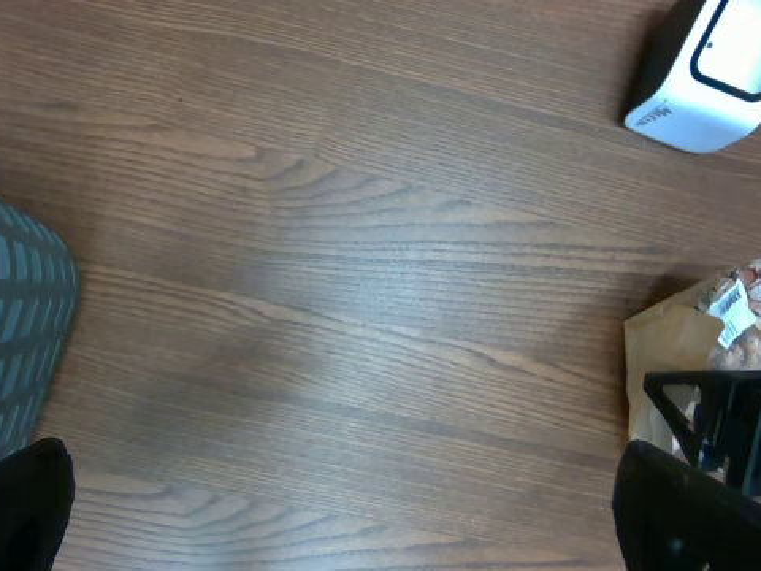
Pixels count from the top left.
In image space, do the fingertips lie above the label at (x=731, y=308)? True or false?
False
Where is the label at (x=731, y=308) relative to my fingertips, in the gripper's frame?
11.7 in to the right, then 4.4 in down, then 10.5 in forward
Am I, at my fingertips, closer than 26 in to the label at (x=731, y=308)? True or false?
True
